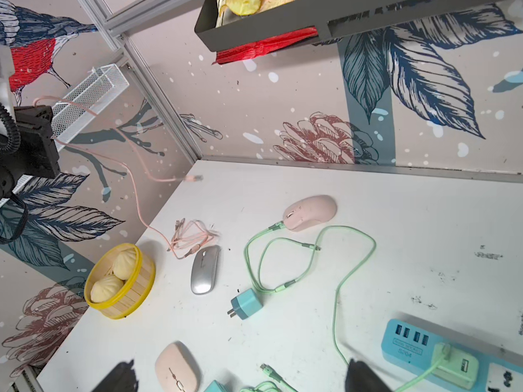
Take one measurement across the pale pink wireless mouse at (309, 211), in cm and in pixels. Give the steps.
True size ~ 11.3 cm
Opposite edges: (283, 221), (335, 203)
Size in pixels = sqrt((335 - 283)**2 + (221 - 203)**2) = 55 px
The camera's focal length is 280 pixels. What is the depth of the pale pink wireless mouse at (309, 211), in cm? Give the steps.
Depth = focal length * true size / size in pixels = 280 * 11.3 / 55 = 57.5 cm
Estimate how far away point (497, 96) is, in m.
0.438
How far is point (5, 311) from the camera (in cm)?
66.0
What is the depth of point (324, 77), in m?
0.565
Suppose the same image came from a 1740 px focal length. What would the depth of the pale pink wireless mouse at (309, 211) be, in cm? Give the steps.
Depth = focal length * true size / size in pixels = 1740 * 11.3 / 55 = 357.5 cm
